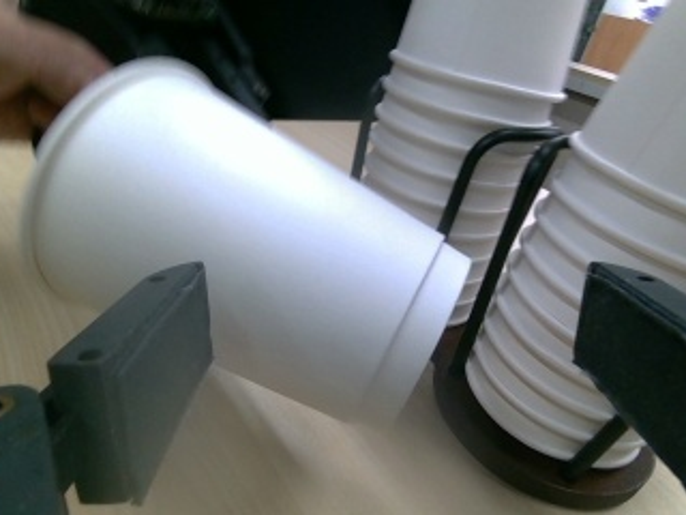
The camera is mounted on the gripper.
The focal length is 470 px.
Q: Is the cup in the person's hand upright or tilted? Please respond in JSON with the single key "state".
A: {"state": "tilted"}
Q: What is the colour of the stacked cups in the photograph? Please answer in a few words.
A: White
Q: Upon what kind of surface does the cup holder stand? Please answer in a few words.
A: A light wood-coloured tabletop
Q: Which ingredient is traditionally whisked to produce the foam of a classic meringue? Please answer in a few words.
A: Egg whites
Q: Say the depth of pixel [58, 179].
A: 12.2 centimetres
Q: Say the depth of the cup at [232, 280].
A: 12.2 centimetres
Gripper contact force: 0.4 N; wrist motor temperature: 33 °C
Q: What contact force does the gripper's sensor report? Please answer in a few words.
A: 0.4 N
